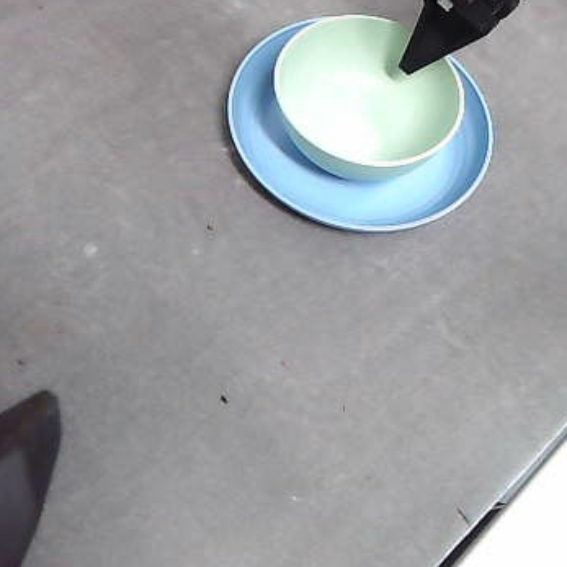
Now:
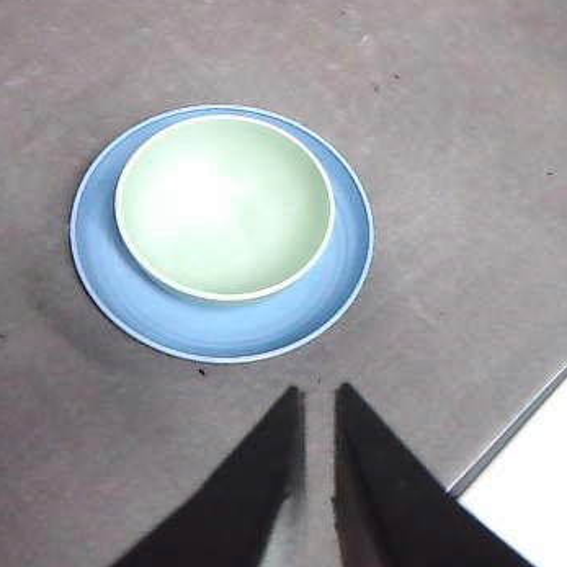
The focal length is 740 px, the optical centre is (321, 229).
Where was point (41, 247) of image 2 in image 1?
[59, 269]
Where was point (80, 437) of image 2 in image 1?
[101, 467]
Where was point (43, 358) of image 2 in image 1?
[62, 385]
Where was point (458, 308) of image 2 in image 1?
[485, 331]
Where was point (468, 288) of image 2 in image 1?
[495, 310]
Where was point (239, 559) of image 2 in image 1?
on the gripper
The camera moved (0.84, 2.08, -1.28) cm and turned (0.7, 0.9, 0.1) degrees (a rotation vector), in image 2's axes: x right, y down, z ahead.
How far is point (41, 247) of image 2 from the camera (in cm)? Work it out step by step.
Match in image 1: (59, 269)
Lens distortion: small
Corrected for the turn = (59, 269) rotated by (-0.7, -0.9, -0.1) degrees = (46, 279)
Parallax in y = 279 - 247 = 32 px
Pixels from centre = 279 - 229 = 50 px
Depth = (focal length * move down - pixels from centre * move ahead) / parallax = (740 * 2.08 - 50 * (-1.28)) / 32 = (1539.2 - (-64)) / 32 = 1603.2 / 32 = 50.1 cm
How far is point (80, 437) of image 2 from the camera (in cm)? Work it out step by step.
Match in image 1: (101, 467)
Lens distortion: small
Corrected for the turn = (101, 467) rotated by (-0.7, -0.9, -0.1) degrees = (88, 479)
Parallax in y = 479 - 437 = 42 px
Pixels from centre = 479 - 229 = 250 px
Depth = (focal length * move down - pixels from centre * move ahead) / parallax = (740 * 2.08 - 250 * (-1.28)) / 42 = (1539.2 - (-320)) / 42 = 1859.2 / 42 = 44.3 cm
